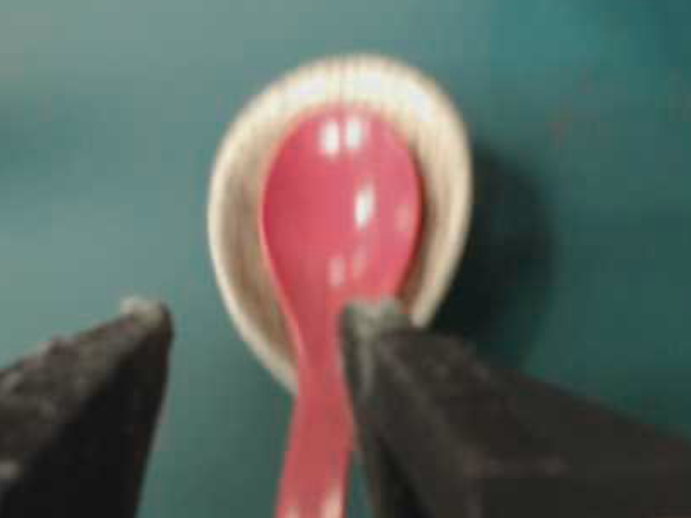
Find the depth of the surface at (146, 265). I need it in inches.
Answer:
approx. 11.5 inches
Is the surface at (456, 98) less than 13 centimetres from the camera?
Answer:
no
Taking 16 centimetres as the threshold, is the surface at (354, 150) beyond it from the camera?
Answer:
yes
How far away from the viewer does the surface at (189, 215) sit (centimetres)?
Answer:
approx. 29.8 centimetres
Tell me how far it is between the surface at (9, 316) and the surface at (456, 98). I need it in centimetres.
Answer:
approx. 13.3 centimetres
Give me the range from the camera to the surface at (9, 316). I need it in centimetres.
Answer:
approx. 29.5 centimetres
